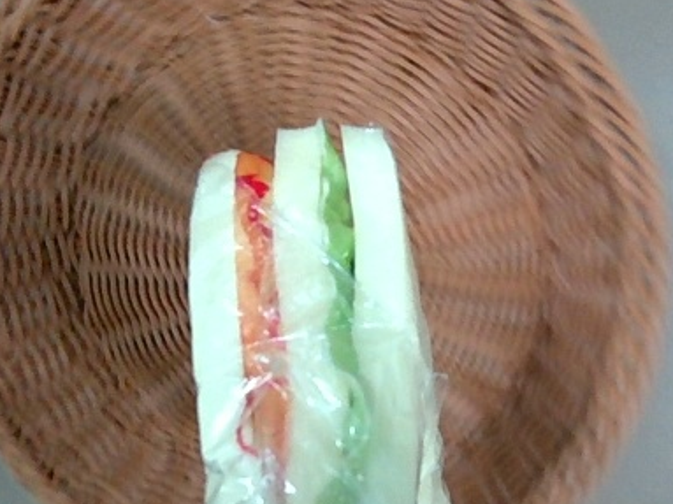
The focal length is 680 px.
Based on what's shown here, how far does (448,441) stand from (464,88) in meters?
0.15

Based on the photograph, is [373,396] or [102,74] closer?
[373,396]

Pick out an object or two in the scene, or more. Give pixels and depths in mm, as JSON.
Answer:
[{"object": "wrapped sandwich", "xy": [308, 394], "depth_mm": 133}, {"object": "wicker basket", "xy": [69, 129], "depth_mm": 317}]

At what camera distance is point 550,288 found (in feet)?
0.93

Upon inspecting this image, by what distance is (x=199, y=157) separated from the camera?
31.5cm

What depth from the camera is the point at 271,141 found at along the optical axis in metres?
0.31

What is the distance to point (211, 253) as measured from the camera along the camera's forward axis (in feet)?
0.51

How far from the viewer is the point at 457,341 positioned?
29.8 centimetres

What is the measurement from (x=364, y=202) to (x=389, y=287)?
0.02m

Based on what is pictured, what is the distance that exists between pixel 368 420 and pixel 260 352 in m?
0.03

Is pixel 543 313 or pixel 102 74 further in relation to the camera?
pixel 102 74

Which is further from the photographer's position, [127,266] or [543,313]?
[127,266]

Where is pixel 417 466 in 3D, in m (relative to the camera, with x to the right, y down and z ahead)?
(0.016, 0.043, 0.132)

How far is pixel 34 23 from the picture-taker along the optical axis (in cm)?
27.9

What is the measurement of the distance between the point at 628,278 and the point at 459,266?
0.252 ft

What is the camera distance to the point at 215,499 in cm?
12.7

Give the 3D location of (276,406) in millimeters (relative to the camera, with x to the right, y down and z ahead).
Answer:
(-11, 30, 133)

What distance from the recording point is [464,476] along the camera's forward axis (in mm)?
291
